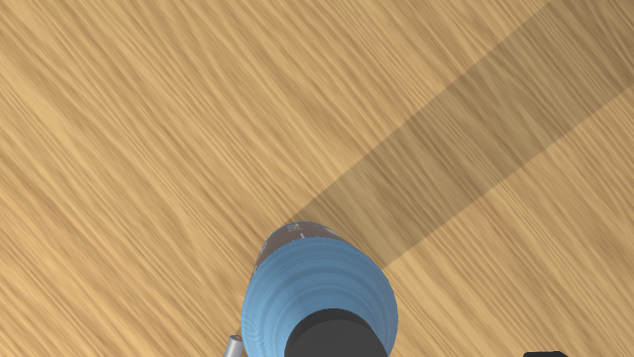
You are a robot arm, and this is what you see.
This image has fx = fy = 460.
**Question:** Distance of the bottle seen at column 314, row 288 from the lens?
**Answer:** Roughly 160 millimetres

**Question:** Please estimate how far the surface at column 276, row 10 lies from the surface at column 587, row 339.
**Answer:** Roughly 312 millimetres

**Question:** Looking at this photo, what's the depth of the surface at column 10, row 163?
**Answer:** Roughly 296 millimetres

**Question:** Please compare the surface at column 374, row 270 and the surface at column 480, row 101 and say which is nearer to the camera.
**Answer:** The surface at column 374, row 270

**Question:** Calculate the distance from the surface at column 599, row 36 to the bottle seen at column 314, row 288.
**Answer:** Roughly 299 millimetres

**Question:** depth of the surface at column 599, row 36
**Answer:** Roughly 331 millimetres

